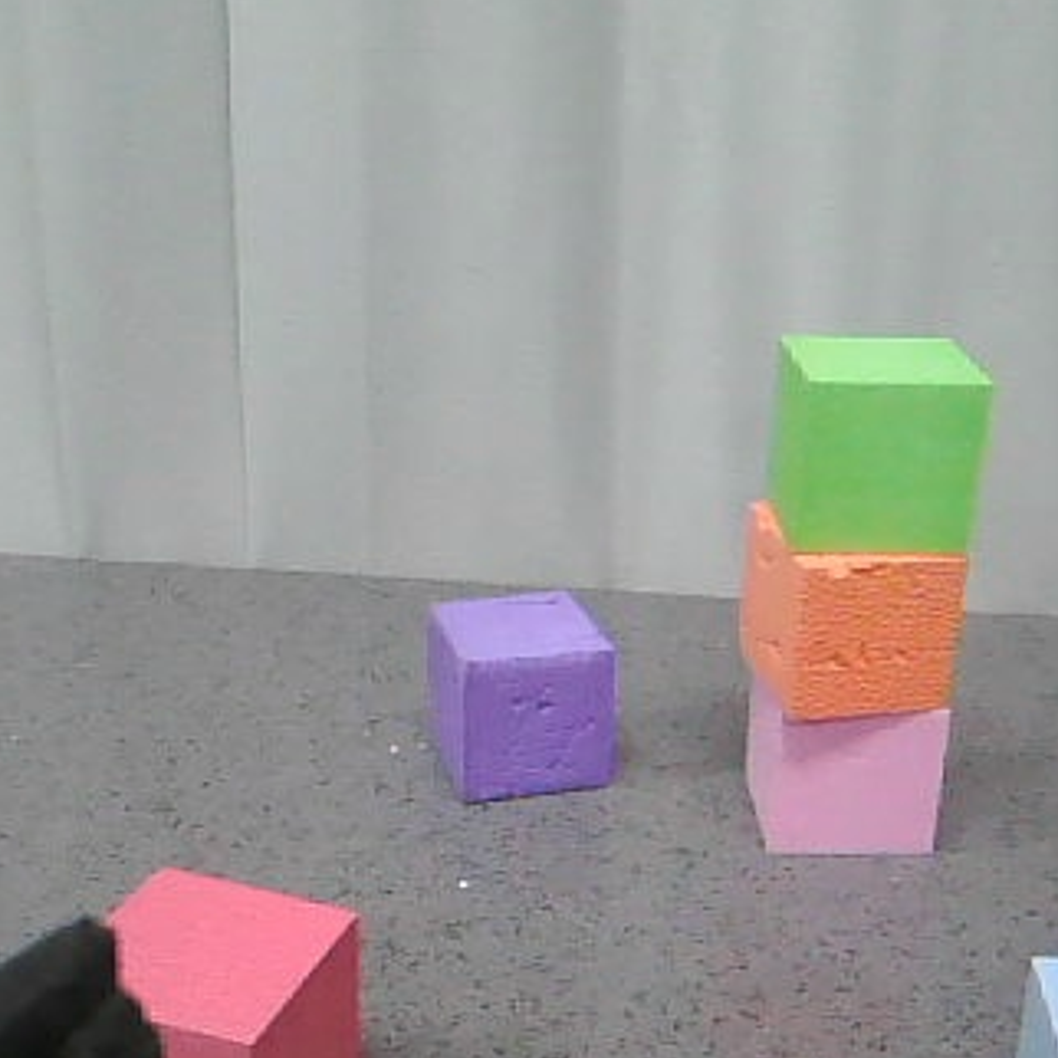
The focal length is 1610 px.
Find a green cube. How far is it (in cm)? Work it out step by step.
Location: (882, 418)
Edge pixels: (773, 442), (983, 448)
Apparent span = sqrt((983 - 773)**2 + (448 - 442)**2) = 210 px
Actual span ~ 7.1 cm
Distance from the camera = focal length * actual span / apparent span = 1610 * 7.1 / 210 = 54.4 cm
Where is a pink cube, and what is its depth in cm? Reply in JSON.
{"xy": [244, 974], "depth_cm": 41.2}
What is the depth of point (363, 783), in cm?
62.4
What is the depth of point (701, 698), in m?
0.705
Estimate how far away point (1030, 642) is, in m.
0.778
